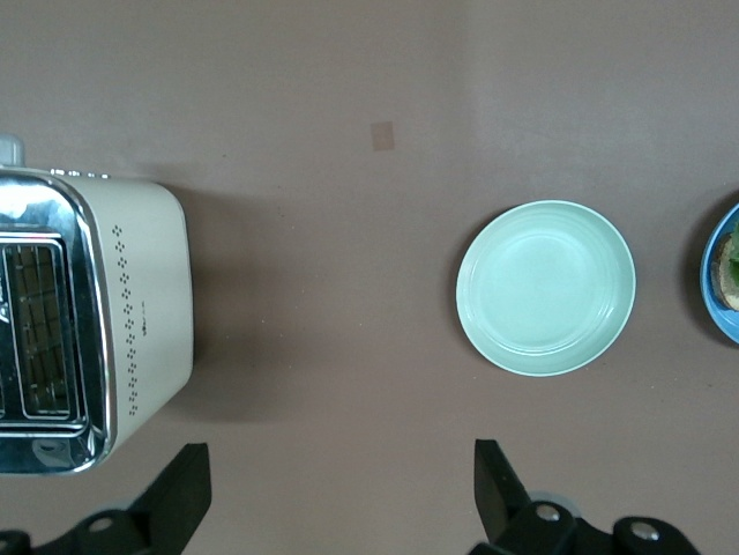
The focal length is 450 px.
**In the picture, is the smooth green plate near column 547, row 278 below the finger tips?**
Nope.

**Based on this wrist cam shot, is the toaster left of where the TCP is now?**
Yep.

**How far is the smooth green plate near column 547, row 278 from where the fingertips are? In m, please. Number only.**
0.406

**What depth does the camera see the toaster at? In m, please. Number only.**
0.338

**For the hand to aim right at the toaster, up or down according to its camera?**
up

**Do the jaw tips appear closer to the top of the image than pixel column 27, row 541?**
Yep.

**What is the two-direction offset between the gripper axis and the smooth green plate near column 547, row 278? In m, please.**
right 0.208, up 0.037

